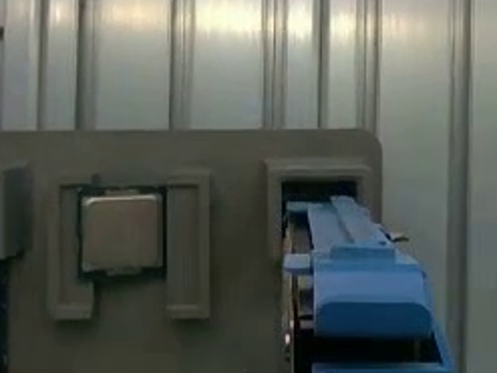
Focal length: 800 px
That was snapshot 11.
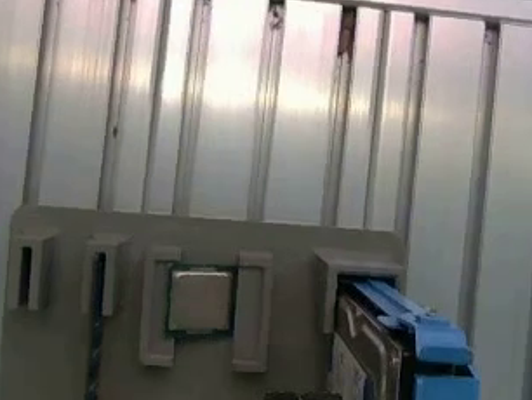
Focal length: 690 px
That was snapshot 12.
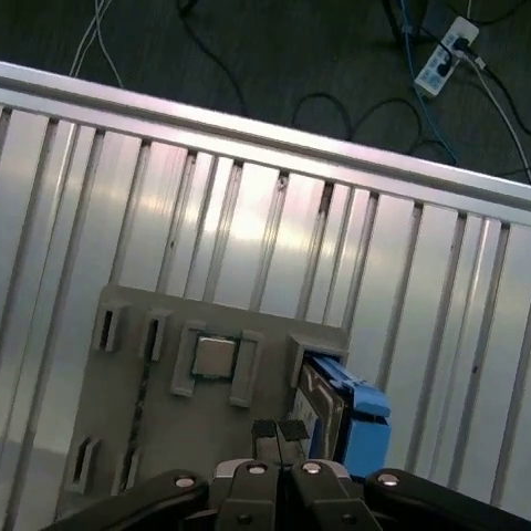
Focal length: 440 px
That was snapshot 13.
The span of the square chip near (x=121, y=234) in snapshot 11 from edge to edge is 3.3 cm.
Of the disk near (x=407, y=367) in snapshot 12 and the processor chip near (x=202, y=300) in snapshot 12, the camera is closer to the disk.
